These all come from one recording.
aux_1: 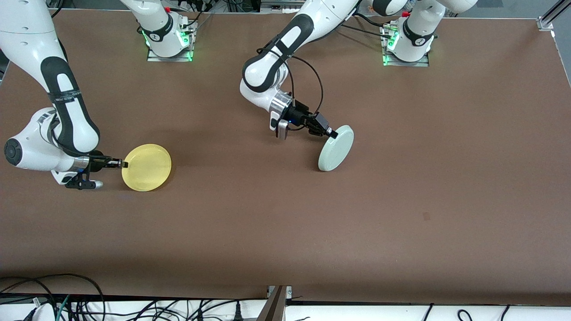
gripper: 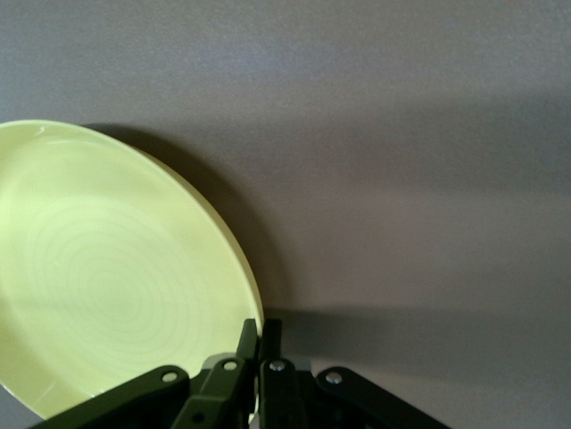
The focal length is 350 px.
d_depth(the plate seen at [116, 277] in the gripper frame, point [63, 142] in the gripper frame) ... 0.025 meters
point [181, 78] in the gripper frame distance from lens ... 0.134 meters
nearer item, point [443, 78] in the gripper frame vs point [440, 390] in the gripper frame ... point [443, 78] in the gripper frame
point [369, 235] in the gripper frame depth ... 0.137 meters
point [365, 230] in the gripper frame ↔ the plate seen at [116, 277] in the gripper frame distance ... 0.129 meters
